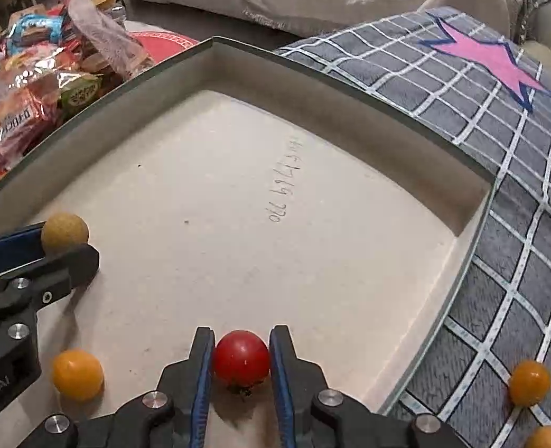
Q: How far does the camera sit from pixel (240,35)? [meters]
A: About 1.422 m.
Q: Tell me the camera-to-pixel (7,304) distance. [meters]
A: Somewhere near 0.076 m.
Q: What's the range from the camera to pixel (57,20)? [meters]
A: About 0.537 m.
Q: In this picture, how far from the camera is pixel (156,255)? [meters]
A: Maybe 0.146 m.
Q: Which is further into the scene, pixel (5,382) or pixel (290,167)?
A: Pixel (290,167) is the farther one.
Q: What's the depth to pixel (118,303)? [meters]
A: It's roughly 0.131 m from the lens.
